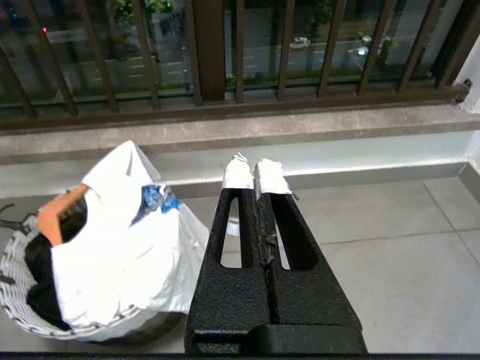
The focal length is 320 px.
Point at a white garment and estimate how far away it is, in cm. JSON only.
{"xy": [126, 265], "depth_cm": 60.8}
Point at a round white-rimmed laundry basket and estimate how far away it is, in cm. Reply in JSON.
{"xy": [129, 321], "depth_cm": 58.1}
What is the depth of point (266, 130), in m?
0.982
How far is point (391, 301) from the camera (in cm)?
88.6
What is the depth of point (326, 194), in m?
1.150
